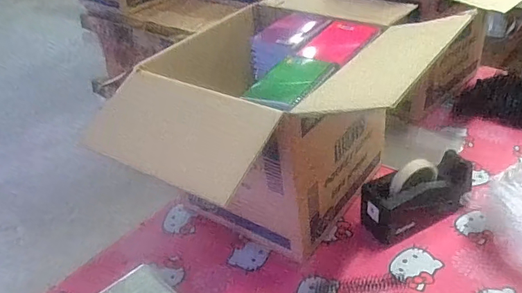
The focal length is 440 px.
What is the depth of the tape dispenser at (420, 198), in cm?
77.0
